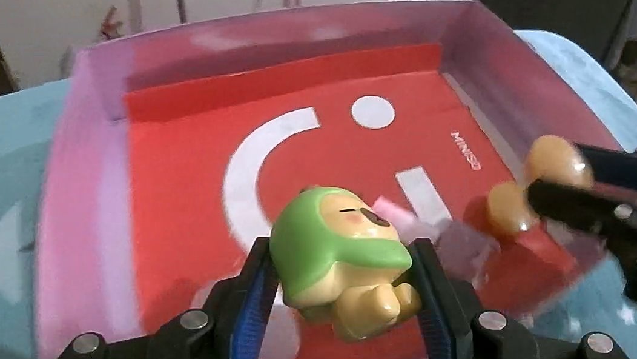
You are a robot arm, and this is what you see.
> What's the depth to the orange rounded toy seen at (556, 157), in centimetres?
about 15.7 cm
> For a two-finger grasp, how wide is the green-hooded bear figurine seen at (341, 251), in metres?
about 0.035 m
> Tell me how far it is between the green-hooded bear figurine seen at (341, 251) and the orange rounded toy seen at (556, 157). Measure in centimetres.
about 12.3 cm
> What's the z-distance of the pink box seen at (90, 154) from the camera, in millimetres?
about 188 mm
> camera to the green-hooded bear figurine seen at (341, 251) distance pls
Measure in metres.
about 0.091 m
